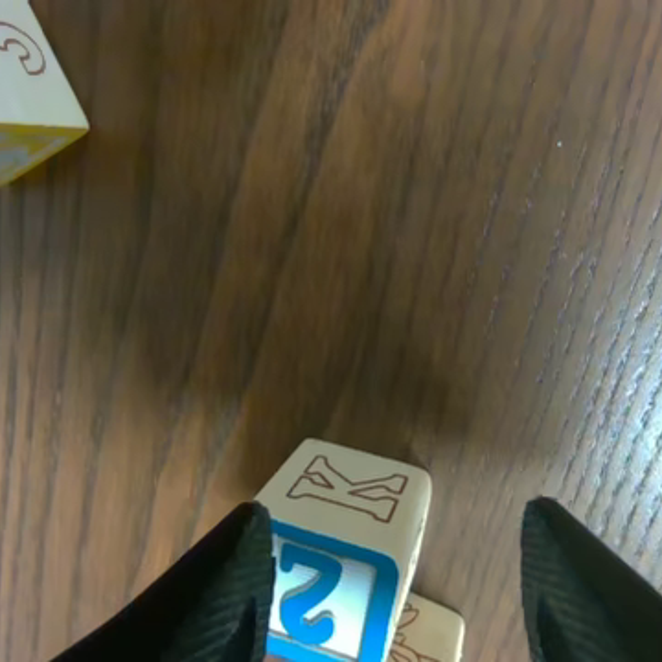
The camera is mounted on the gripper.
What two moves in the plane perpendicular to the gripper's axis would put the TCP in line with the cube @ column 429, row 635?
Right by 0.3 in, down by 1.7 in
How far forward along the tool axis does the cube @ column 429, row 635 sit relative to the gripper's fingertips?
Approx. 0.7 in
